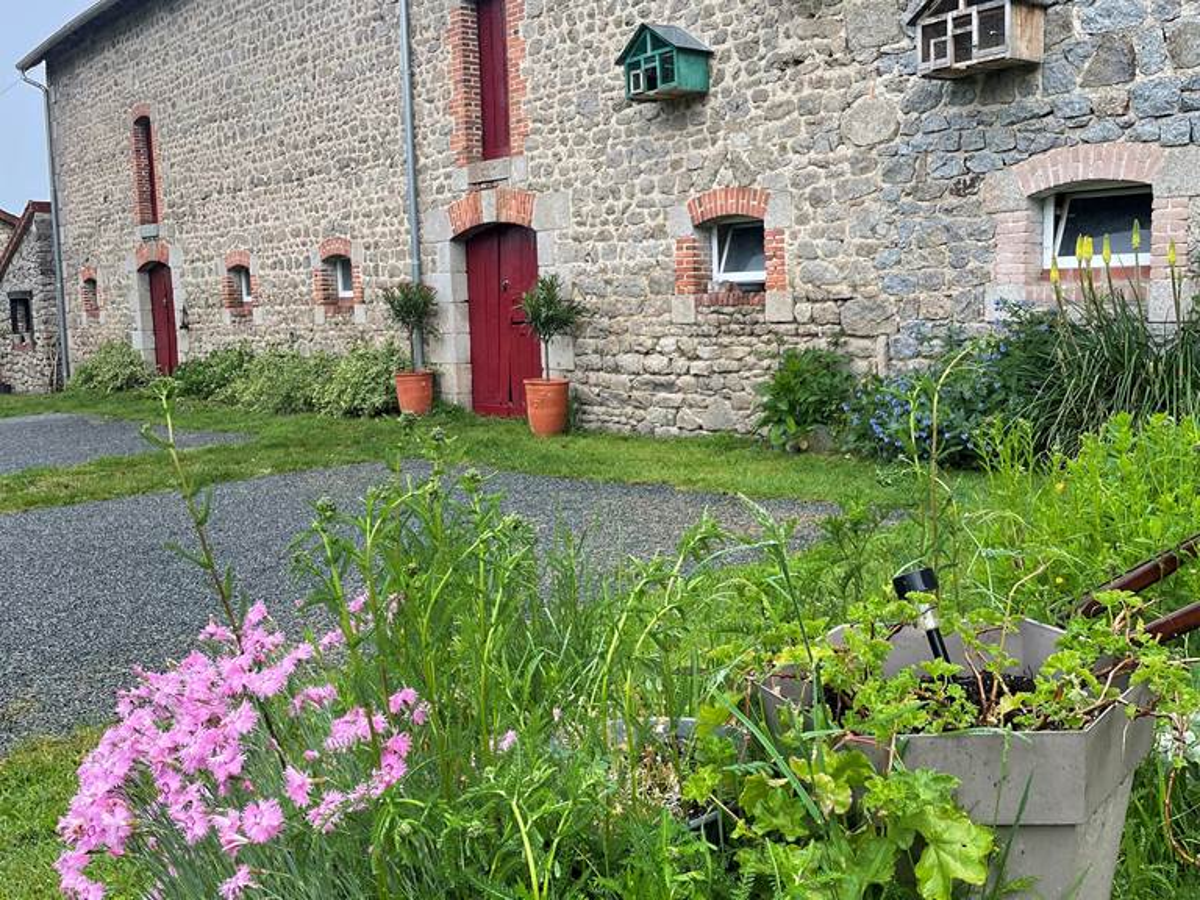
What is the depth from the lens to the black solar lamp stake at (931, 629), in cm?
185.6
